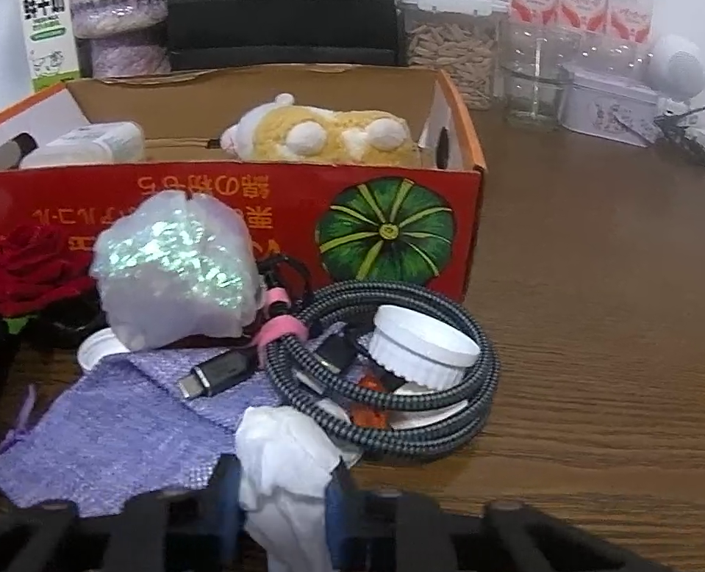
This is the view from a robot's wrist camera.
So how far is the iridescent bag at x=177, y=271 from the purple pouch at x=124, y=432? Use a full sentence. The vector from the iridescent bag at x=177, y=271 to the purple pouch at x=124, y=432 has a length of 2.4 inches.
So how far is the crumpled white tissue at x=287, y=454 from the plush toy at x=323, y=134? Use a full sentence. The vector from the crumpled white tissue at x=287, y=454 to the plush toy at x=323, y=134 has a length of 9.2 inches.
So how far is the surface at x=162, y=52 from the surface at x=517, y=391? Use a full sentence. The vector from the surface at x=162, y=52 to the surface at x=517, y=391 has a length of 23.6 inches.
